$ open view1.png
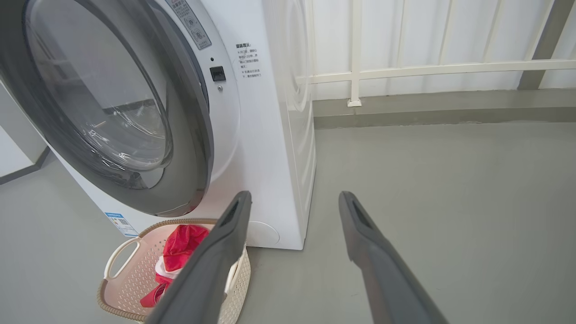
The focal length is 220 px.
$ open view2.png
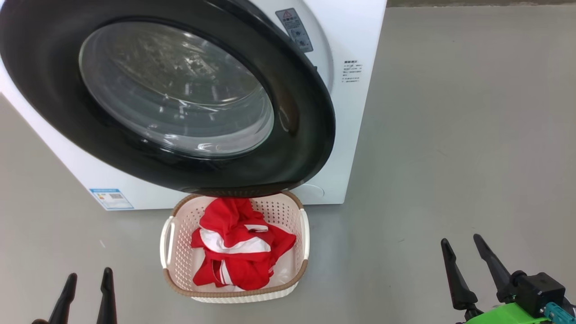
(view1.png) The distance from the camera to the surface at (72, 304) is 0.566 m.
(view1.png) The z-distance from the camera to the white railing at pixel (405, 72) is 1.090 m.
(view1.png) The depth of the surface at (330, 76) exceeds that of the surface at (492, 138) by 0.255 m.
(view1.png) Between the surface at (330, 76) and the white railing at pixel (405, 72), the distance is 0.367 m.
